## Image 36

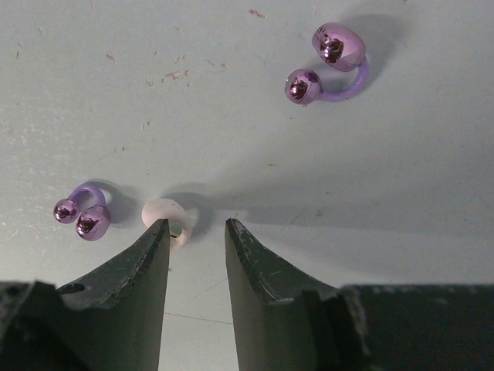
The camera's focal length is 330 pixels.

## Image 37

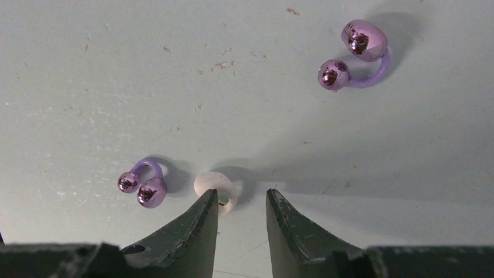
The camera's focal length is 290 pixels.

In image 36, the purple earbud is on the left.
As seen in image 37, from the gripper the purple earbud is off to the left.
